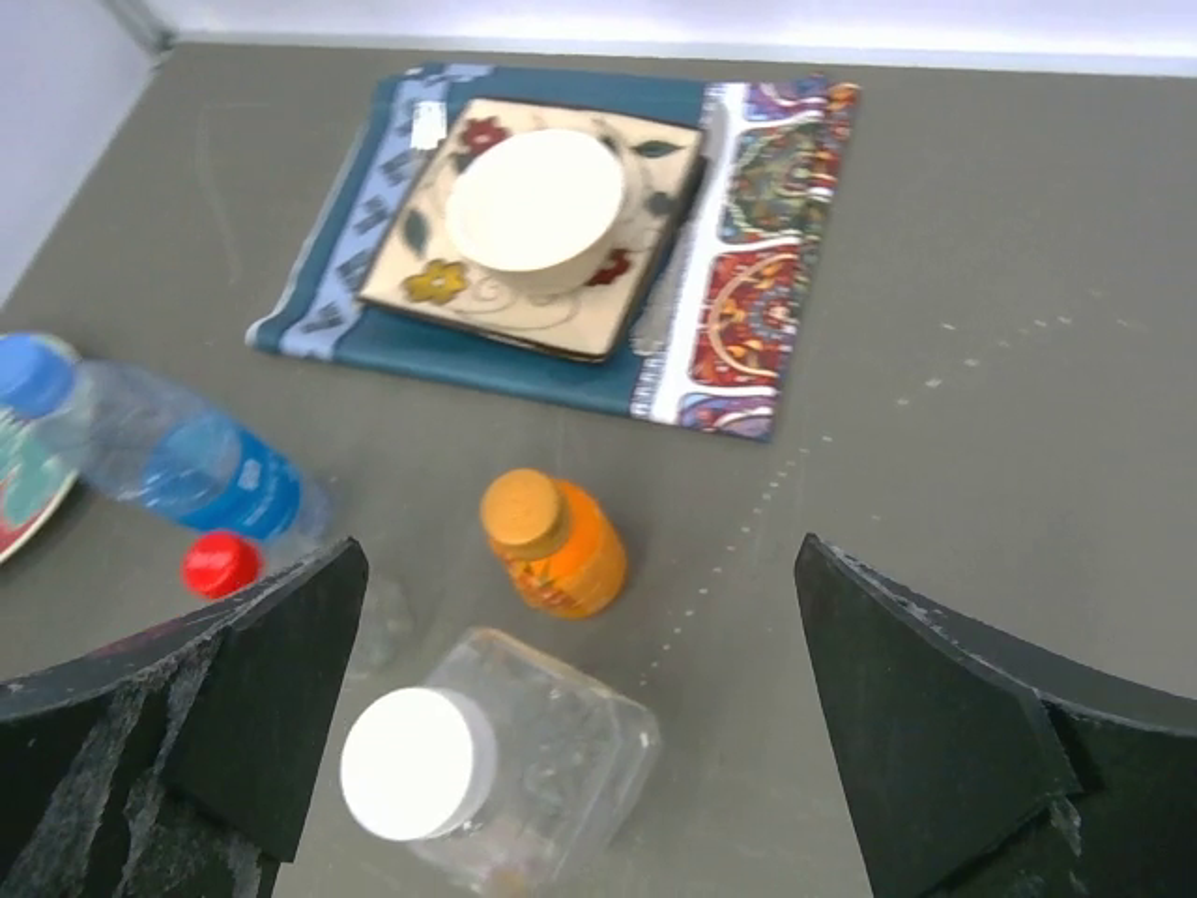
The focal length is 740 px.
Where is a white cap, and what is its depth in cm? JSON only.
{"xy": [421, 753], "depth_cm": 20.1}
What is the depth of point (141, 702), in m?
0.075
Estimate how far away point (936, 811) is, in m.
0.092
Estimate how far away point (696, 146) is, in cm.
54.1
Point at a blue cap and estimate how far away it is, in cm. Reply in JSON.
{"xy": [34, 375], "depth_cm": 30.6}
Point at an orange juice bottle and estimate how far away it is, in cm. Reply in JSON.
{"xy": [558, 547], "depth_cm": 35.6}
